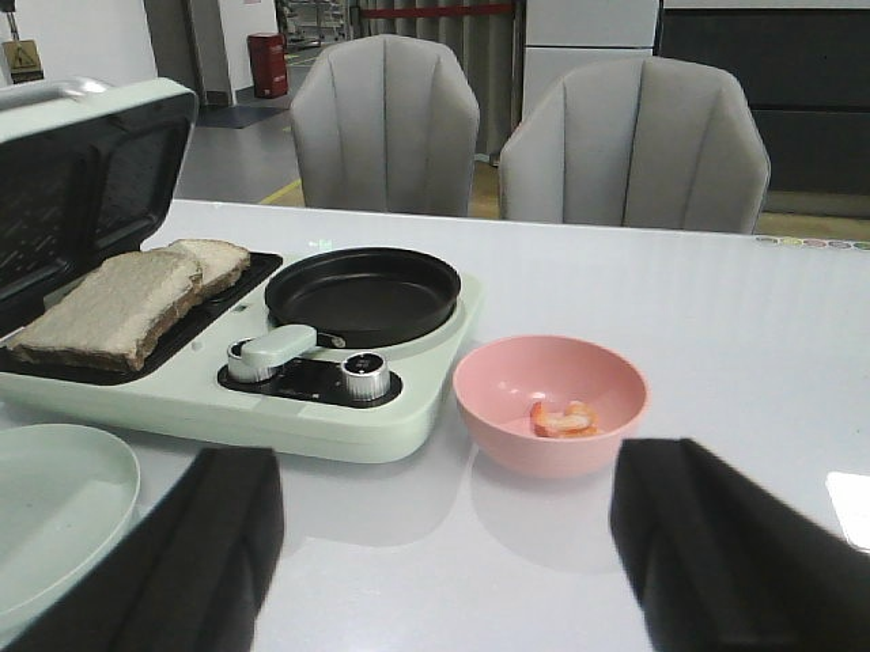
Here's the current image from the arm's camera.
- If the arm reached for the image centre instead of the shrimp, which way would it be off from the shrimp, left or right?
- Left.
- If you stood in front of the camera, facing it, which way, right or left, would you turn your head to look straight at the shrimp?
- Left.
